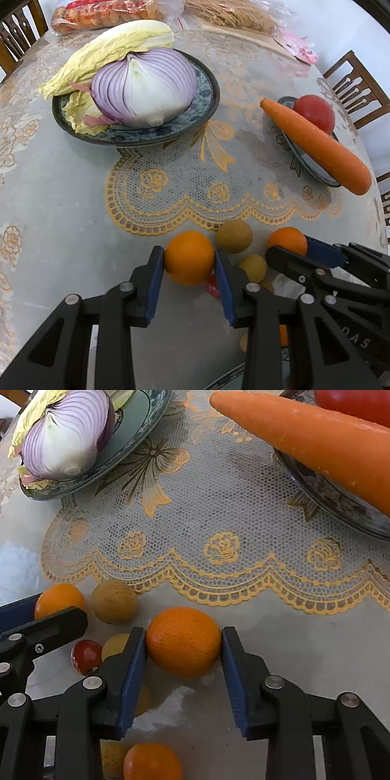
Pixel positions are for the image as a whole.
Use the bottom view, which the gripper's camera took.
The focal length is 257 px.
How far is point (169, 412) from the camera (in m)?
0.195
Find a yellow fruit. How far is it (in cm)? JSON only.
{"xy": [114, 758], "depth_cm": 11.1}
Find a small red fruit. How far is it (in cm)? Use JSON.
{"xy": [87, 655], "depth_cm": 13.3}
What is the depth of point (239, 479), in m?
0.155
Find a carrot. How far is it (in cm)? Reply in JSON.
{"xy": [373, 468], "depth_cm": 8.1}
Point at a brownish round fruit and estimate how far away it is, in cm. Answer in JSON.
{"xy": [114, 601], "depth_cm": 13.3}
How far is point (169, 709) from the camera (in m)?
0.129
